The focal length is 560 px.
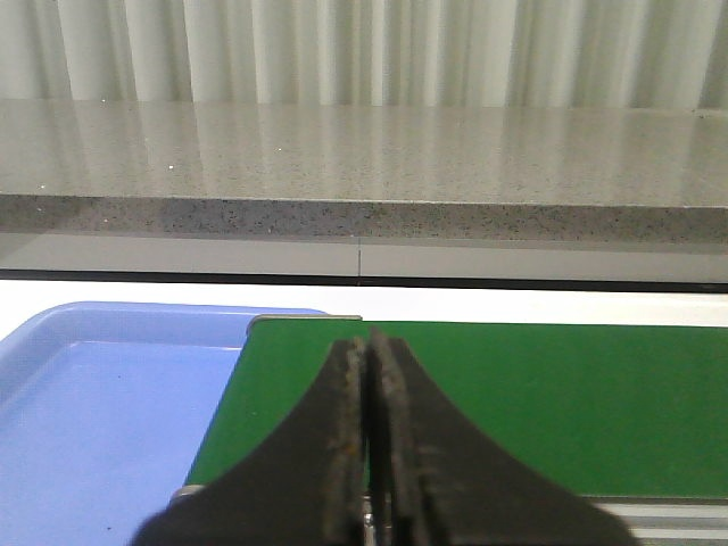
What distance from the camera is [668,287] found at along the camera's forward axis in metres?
0.581

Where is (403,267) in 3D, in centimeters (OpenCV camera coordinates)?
(4.0, 2.1, 58.3)

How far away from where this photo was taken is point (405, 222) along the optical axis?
0.555 metres

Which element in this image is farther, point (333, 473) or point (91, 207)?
point (91, 207)

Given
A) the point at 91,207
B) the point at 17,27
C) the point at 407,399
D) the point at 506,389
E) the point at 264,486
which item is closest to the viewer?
the point at 264,486

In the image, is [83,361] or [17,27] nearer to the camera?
[83,361]

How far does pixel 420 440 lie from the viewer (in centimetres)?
7.7

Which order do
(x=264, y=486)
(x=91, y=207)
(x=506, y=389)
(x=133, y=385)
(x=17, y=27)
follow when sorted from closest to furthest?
1. (x=264, y=486)
2. (x=506, y=389)
3. (x=133, y=385)
4. (x=91, y=207)
5. (x=17, y=27)

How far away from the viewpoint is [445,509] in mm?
62

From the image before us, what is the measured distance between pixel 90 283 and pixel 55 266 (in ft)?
0.148

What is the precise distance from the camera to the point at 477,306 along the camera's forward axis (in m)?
0.544

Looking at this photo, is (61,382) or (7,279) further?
(7,279)

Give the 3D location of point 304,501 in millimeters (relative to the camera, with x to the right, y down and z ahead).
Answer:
(-7, 28, 62)

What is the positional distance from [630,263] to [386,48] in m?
0.608

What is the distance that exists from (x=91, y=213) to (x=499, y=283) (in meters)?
0.423

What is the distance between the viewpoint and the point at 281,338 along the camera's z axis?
1.195 feet

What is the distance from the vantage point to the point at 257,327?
377mm

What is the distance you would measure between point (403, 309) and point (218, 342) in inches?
6.87

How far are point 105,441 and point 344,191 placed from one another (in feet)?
1.024

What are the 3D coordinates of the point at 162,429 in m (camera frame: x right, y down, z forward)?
(-0.139, 0.124, 0.385)

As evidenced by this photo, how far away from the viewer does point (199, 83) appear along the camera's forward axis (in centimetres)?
101.2

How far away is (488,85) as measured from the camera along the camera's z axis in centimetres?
100.0

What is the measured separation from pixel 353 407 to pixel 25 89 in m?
1.193
